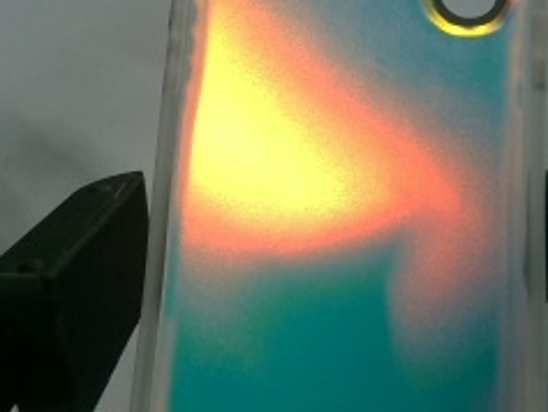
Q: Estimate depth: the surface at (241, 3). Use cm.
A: 8.8 centimeters
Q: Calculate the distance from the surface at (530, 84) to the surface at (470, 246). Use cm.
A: 3.1 centimeters
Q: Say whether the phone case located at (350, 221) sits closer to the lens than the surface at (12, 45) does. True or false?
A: True
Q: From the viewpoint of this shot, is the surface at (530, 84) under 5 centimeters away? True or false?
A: False
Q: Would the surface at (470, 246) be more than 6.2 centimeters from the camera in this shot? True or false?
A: True
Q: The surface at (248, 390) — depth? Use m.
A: 0.081 meters
